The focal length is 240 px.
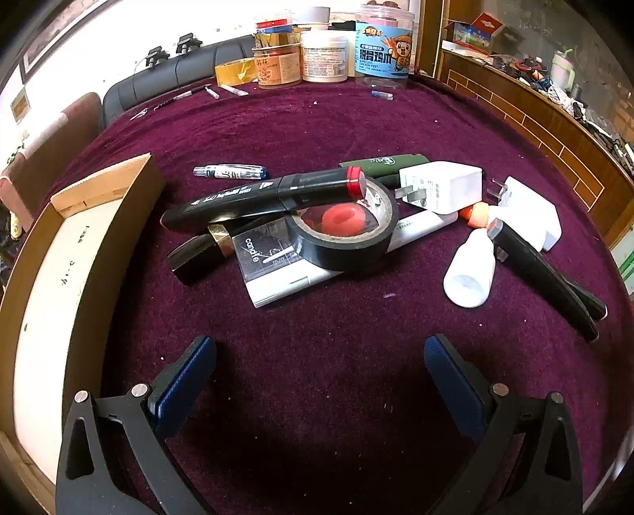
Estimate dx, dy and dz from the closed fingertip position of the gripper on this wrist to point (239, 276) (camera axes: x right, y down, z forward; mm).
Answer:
(-44, -30, 1)

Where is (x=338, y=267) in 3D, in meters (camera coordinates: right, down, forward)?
(0.010, 0.000, 0.113)

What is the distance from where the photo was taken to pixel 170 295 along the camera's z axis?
0.407ft

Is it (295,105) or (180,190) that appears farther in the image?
(295,105)

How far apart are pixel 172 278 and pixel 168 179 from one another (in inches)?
4.72

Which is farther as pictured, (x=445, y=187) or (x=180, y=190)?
(x=180, y=190)

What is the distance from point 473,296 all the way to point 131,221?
225 mm

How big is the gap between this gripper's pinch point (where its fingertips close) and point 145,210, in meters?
0.161

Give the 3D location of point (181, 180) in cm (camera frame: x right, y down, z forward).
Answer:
(-12.4, -7.8, 18.6)

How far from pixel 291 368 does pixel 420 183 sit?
130 mm

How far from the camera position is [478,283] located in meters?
0.105

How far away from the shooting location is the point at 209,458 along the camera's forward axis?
0.078 m

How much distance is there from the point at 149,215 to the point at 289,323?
149 millimetres

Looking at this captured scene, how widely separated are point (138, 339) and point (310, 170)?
0.561 ft

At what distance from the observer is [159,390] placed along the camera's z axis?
6.4cm

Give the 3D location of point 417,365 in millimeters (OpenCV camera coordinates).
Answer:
(47, 47, 103)

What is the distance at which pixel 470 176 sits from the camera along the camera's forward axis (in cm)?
12.9

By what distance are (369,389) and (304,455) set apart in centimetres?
4.2

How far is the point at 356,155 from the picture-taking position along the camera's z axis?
0.195 metres

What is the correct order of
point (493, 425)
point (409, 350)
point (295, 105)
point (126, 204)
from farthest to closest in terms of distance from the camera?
point (295, 105), point (126, 204), point (409, 350), point (493, 425)

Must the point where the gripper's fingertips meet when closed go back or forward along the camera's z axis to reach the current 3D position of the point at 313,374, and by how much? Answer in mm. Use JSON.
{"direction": "back", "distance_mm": 28}

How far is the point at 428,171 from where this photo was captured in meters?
0.137

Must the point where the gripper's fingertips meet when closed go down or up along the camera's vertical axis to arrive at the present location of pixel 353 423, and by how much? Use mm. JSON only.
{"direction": "down", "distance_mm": 33}

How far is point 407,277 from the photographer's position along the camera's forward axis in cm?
12.9

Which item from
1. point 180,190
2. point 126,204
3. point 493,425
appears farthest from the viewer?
point 180,190

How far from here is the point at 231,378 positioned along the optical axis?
0.101 meters

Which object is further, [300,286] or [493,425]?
[300,286]
